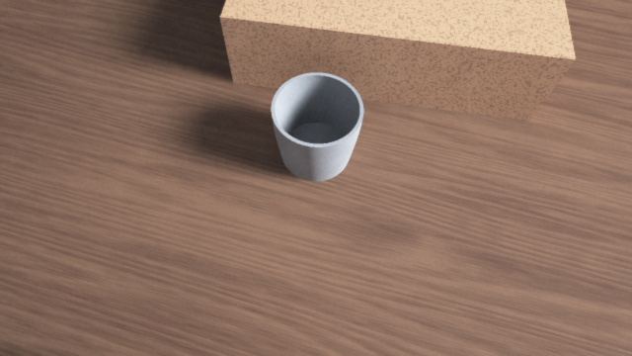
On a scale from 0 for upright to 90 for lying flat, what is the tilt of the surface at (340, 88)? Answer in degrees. approx. 2°
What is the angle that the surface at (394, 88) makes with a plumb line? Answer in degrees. approx. 0°
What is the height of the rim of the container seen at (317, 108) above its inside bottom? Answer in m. approx. 0.040 m
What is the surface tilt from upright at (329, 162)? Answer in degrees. approx. 5°
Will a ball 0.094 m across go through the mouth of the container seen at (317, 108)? no
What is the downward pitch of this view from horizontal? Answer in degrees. approx. 62°
